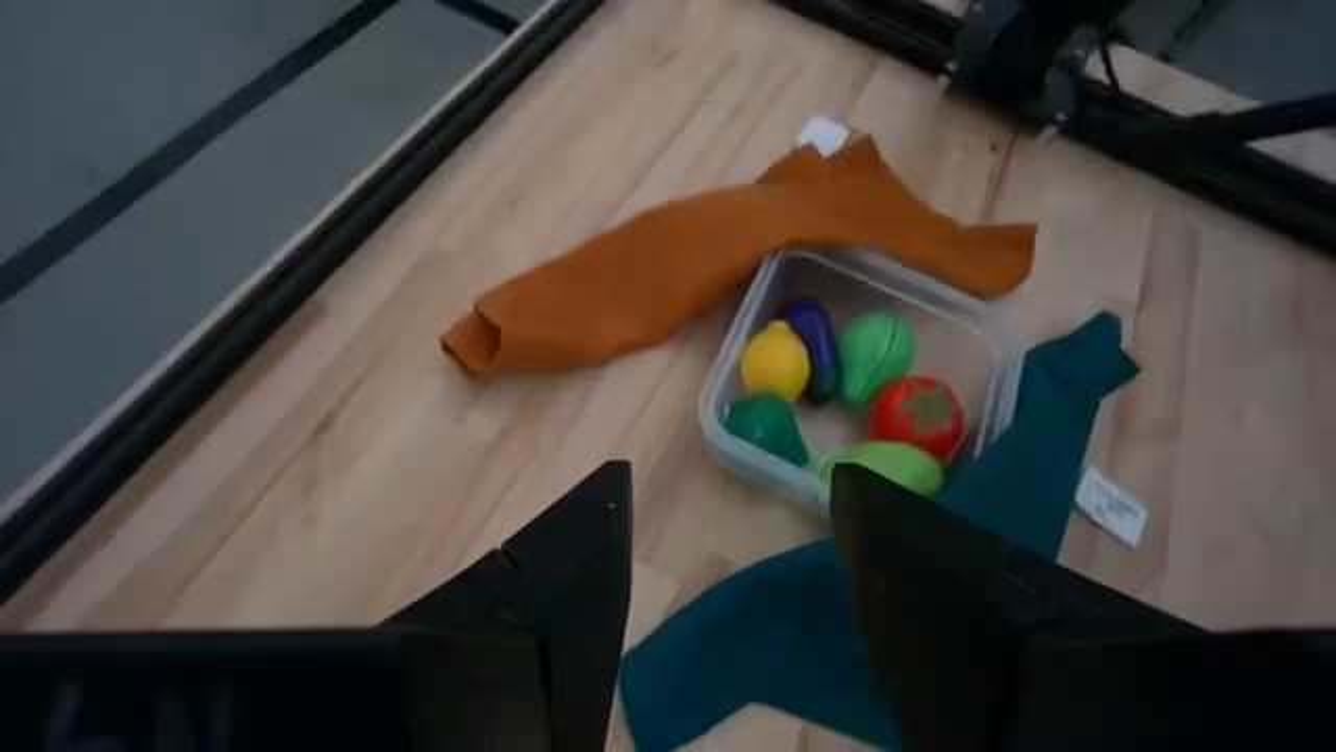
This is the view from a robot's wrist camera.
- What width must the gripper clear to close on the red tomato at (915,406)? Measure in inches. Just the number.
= 2.2
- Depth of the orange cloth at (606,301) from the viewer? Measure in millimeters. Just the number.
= 457
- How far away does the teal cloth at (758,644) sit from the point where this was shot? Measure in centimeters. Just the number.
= 36.0
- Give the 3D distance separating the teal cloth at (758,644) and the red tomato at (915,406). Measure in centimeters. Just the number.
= 16.8
